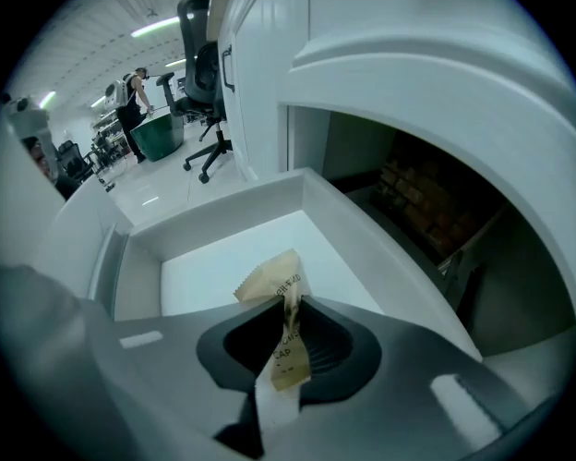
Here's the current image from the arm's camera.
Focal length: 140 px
lens-to-drawer floor at (208, 270) distance = 0.147 m
direct distance the drawer floor at (208, 270)–the surface at (316, 195) = 0.154 m
distance from the surface at (162, 221) to the tan packet at (277, 280) = 0.137 m
camera range gap the surface at (162, 221) over the surface at (407, 295) = 0.035 m
true distance the surface at (199, 205) to the surface at (270, 140) = 0.124 m
real distance the surface at (191, 288) to the surface at (383, 217) = 0.432 m
distance from camera to the tan packet at (277, 280) = 0.116 m
camera depth of the surface at (383, 217) = 0.334 m
